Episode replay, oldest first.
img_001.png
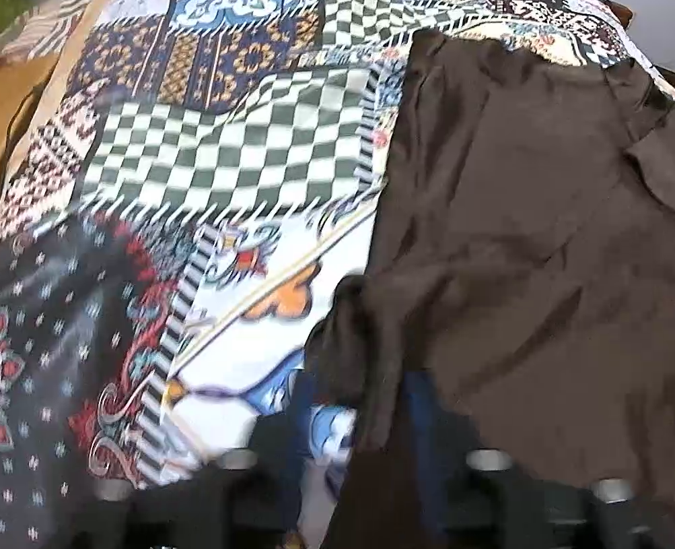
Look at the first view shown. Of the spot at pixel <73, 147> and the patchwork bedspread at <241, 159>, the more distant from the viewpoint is the spot at pixel <73, 147>.
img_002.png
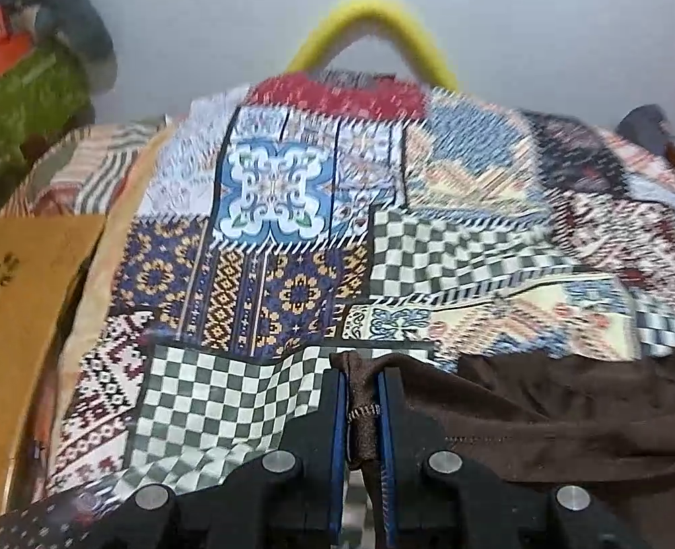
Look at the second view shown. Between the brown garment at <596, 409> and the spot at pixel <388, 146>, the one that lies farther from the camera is the spot at pixel <388, 146>.
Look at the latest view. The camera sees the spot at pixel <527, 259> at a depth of 13.6 inches.
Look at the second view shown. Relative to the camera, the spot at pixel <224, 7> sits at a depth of 40.5 inches.
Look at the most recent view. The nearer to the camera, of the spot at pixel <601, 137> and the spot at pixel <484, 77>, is the spot at pixel <601, 137>.
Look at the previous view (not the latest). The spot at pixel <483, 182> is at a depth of 7.4 inches.
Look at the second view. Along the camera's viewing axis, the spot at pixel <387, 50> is 44.6 inches out.
